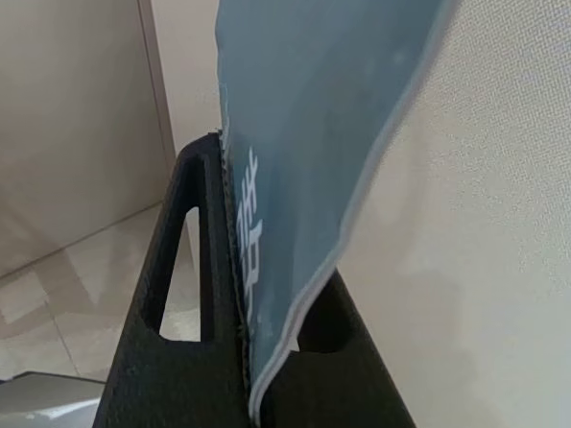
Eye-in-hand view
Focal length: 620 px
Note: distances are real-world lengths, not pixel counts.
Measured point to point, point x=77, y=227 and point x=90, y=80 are 0.308 metres apart.
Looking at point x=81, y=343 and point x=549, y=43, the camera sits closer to point x=549, y=43.
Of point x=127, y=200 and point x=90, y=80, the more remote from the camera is point x=127, y=200.
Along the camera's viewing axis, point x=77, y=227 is 1.042 metres out.
